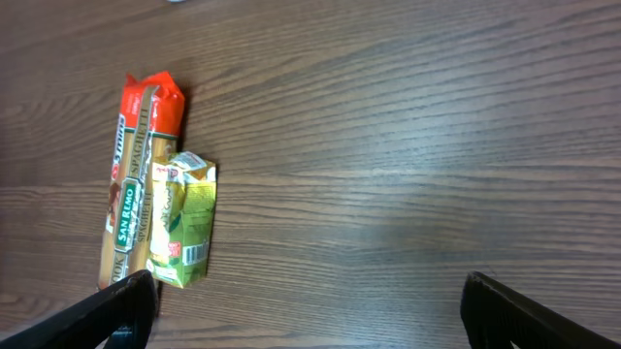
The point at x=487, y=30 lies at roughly 27 centimeters from the camera.
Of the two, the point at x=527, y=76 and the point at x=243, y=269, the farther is the point at x=243, y=269.
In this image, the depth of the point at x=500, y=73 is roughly 26 centimeters.
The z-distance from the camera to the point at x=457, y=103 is 27 centimeters.
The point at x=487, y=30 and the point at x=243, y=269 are 33 centimeters apart.
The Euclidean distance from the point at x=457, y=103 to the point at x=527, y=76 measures 6 centimeters.
